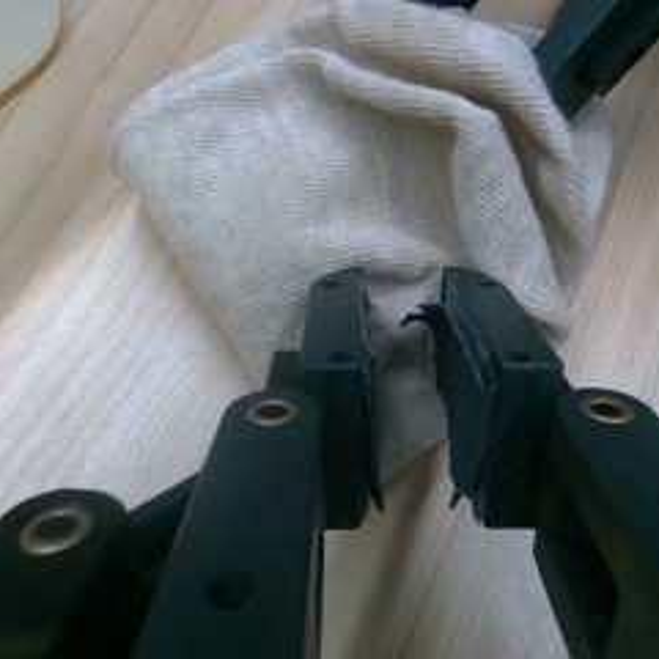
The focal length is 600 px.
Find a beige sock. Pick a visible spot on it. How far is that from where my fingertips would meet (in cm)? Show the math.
Where the fingertips would meet: at (413, 340), depth ≈ 11.2 cm
Beige sock: at (361, 144), depth ≈ 10.8 cm
Ahead = object depth - fingertip depth = 10.8 - 11.2 = -0.4 cm
Right of the fingertips ≈ -1.0 cm
Down from the fingertips ≈ -3.6 cm
Total distance = sqrt(ahead^2 + right^2 + down^2) = sqrt((-0.4)^2 + (-1.0)^2 + (-3.6)^2) = 3.8 cm
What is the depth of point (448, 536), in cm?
10.6
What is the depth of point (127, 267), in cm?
12.8
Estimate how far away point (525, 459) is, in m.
0.08
